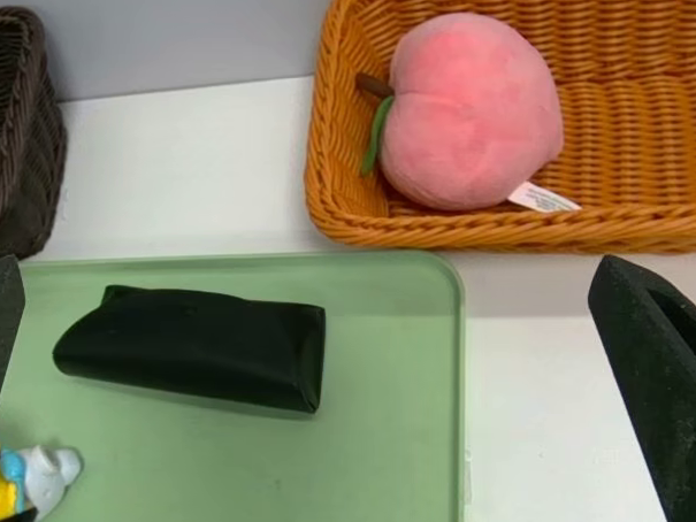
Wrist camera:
Give me the depth of the point at [430, 493]. Roughly is fine. -> 430 millimeters.
How far does the camera sit from the point at [117, 258]? Roughly is fine. -> 547 millimeters.
The point at [542, 408] or the point at [241, 194]: which one is nearer the camera? -> The point at [542, 408].
Which object, the point at [650, 132] or the point at [514, 483], has more distance to the camera? -> The point at [650, 132].
